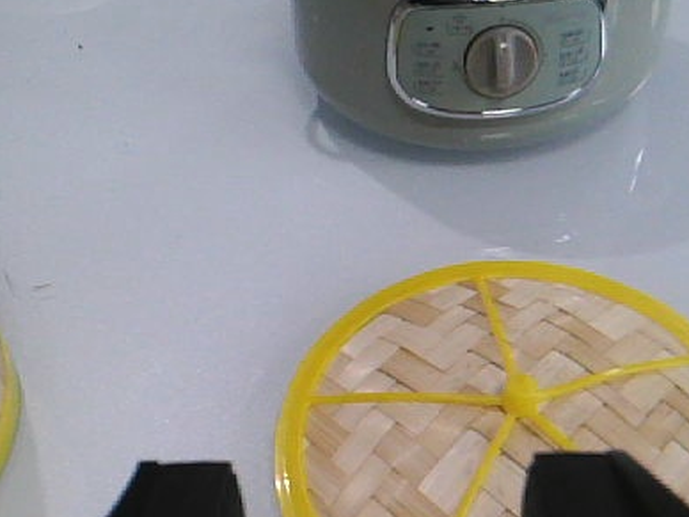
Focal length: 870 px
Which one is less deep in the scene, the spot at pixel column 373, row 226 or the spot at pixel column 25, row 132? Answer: The spot at pixel column 373, row 226
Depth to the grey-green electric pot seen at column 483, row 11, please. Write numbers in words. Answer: Forty-six centimetres
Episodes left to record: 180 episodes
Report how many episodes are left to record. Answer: 180 episodes
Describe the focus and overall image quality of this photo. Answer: The photo is fairly soft and slightly grainy, with the dark gripper tips at the bottom edge blurred.
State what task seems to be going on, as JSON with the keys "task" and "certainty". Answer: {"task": "possibly picking up or placing the round woven item with the yellow rim near the electric pot", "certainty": "low"}
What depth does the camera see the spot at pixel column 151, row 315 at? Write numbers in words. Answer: Forty-eight centimetres
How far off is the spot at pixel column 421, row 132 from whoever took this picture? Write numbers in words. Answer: Fifty-three centimetres
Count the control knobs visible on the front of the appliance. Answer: There is one control knob visible.
